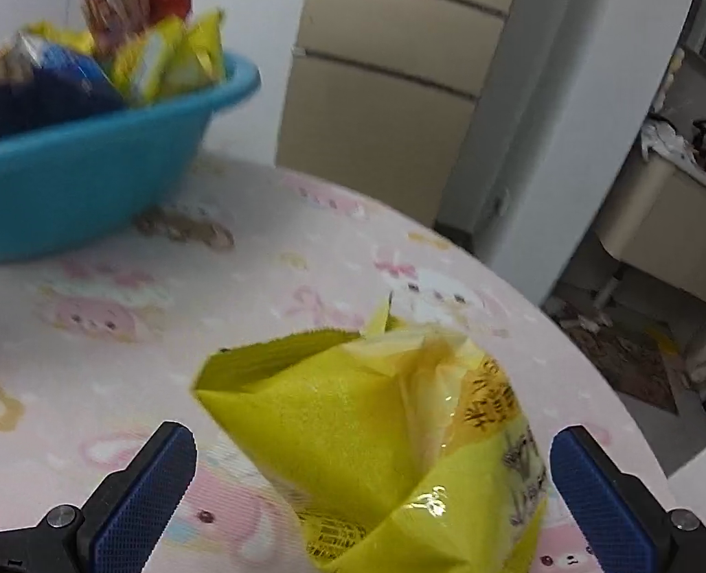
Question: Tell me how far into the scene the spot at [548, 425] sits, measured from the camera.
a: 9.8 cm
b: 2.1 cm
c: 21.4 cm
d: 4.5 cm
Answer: c

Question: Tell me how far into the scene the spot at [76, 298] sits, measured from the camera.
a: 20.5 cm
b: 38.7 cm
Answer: a

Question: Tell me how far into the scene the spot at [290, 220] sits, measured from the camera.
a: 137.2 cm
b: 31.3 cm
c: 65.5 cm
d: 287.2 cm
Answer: b

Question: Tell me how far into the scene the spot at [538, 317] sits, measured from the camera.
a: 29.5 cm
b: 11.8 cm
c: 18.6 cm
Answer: a

